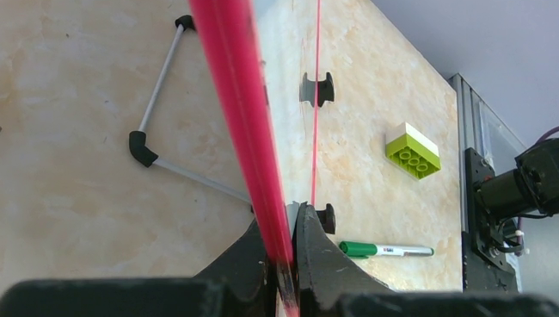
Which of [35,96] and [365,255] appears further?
[365,255]

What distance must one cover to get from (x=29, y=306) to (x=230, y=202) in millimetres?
249

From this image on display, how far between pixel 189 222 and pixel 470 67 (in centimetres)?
69.2

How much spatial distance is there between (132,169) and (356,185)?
0.748 ft

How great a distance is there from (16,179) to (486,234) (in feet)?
1.741

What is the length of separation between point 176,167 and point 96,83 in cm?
7.8

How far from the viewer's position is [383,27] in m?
0.620

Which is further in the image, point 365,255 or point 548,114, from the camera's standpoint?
point 548,114

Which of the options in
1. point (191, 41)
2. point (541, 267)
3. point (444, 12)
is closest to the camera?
point (191, 41)

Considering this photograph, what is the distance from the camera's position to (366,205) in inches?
15.07

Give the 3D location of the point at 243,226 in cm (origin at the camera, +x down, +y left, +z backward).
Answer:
(5.1, 2.7, -28.0)

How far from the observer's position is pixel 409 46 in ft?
2.140

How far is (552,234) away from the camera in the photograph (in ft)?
2.277

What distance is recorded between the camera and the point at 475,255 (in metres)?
0.473

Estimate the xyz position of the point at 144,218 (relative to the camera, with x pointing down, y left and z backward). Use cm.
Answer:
(3.8, 8.5, -23.7)

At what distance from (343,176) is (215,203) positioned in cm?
15.6

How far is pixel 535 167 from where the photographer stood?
0.458 m

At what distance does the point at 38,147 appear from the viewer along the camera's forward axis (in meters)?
0.216

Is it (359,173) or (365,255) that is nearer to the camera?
(365,255)

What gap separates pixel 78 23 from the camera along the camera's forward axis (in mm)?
267

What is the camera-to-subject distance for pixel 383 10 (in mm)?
700

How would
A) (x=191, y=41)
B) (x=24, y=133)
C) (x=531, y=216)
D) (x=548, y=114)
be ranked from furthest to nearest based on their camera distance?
(x=548, y=114) → (x=531, y=216) → (x=191, y=41) → (x=24, y=133)

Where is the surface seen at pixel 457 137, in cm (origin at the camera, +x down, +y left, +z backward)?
(-3.5, -29.5, -61.0)
